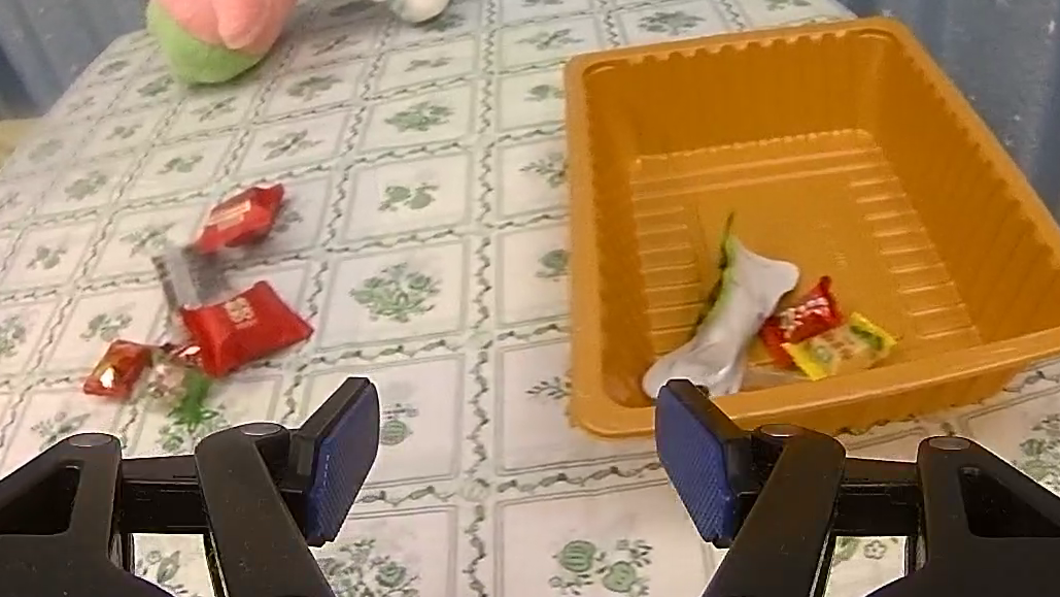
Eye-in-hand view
1. For the red candy packet located at <247, 327> to end up at the orange plastic bin located at <842, 151>, does it shift right or left? Answer in JSON.
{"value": "right"}
2. Seen from the wrist camera, is moving the yellow-edged snack located at <854, 345> toward the red candy packet located at <247, 327> a move to the right or to the left? Answer in JSON.
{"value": "left"}
3. Does the red candy packet located at <247, 327> have a width above 20 mm? Answer in JSON.
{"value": true}
4. To drag the red candy packet located at <247, 327> across to the orange plastic bin located at <842, 151>, does it go up or down in the image? Answer in JSON.
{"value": "up"}
